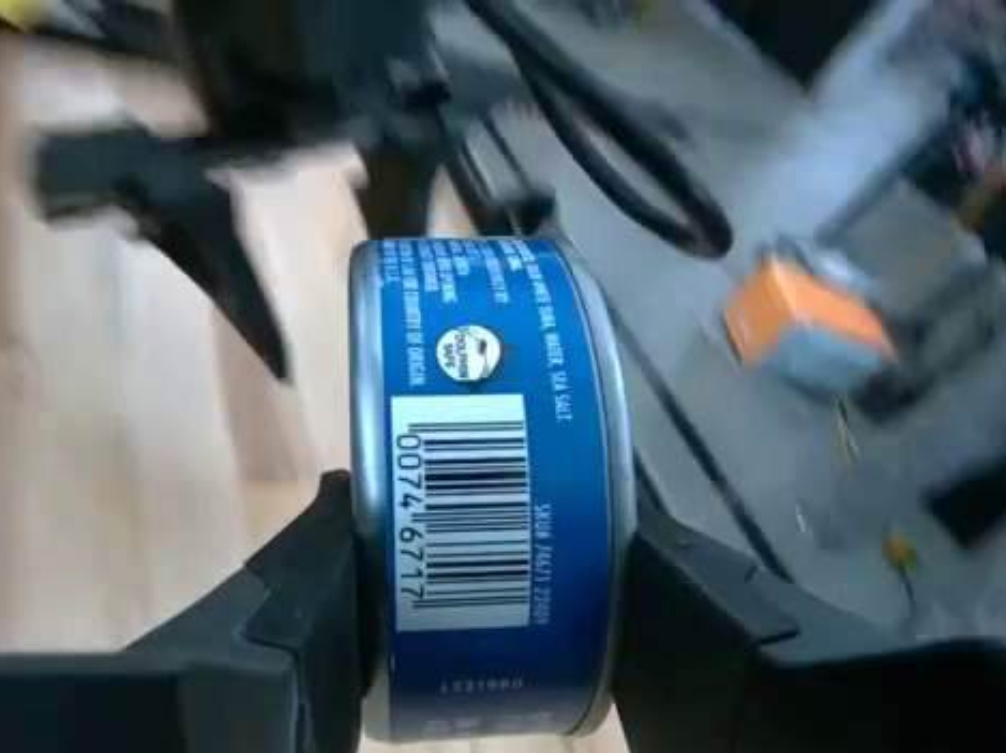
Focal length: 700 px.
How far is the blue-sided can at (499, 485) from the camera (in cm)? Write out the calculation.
Physical size ≈ 3.4 cm
Endpoints: (354, 492), (632, 479)
Size in the image = √((632 − 354)² + (492 − 479)²) = 278 px
Depth = focal length × physical size / size in the image = 700 × 3.4 / 278 = 8.6 cm
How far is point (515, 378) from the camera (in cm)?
8.8
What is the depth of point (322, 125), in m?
0.252
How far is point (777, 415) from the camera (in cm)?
239.3
